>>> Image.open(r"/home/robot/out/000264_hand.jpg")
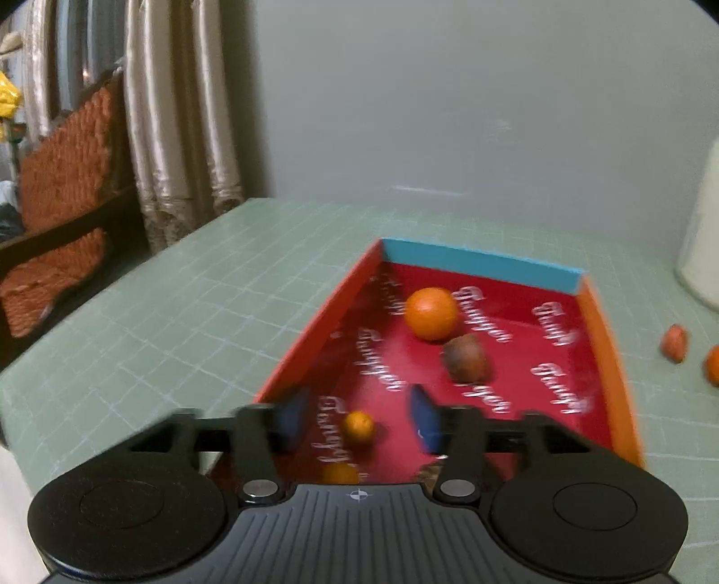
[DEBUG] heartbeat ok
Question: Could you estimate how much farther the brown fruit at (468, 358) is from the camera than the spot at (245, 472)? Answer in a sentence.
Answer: Behind the spot at (245, 472), at a greater camera distance, sits the brown fruit at (468, 358), by 127 mm.

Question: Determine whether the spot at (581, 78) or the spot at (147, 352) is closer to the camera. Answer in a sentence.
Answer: Looking at the spot at (581, 78) and the spot at (147, 352), what sits nearer the lens is the spot at (147, 352).

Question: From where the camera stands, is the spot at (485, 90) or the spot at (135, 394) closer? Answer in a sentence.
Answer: Comparing the spot at (485, 90) and the spot at (135, 394), the smaller distance from the camera belongs to the spot at (135, 394).

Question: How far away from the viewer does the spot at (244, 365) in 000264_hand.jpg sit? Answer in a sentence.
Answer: The spot at (244, 365) in 000264_hand.jpg sits 230 mm from the camera.

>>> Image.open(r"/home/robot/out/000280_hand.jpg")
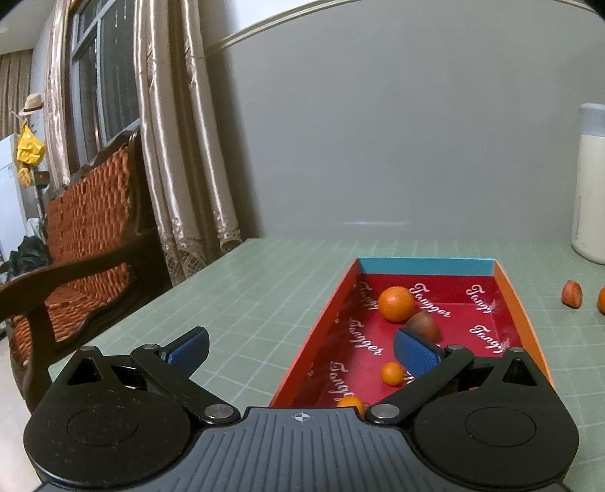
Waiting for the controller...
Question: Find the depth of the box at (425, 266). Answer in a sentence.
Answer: The box at (425, 266) appears at a camera distance of 294 mm.

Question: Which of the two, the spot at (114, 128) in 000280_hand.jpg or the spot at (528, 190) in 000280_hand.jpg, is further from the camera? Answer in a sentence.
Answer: From the camera's viewpoint, the farther of the spot at (114, 128) in 000280_hand.jpg and the spot at (528, 190) in 000280_hand.jpg is the spot at (114, 128) in 000280_hand.jpg.

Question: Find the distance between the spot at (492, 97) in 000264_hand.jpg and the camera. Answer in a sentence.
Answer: The depth of the spot at (492, 97) in 000264_hand.jpg is 374 mm.

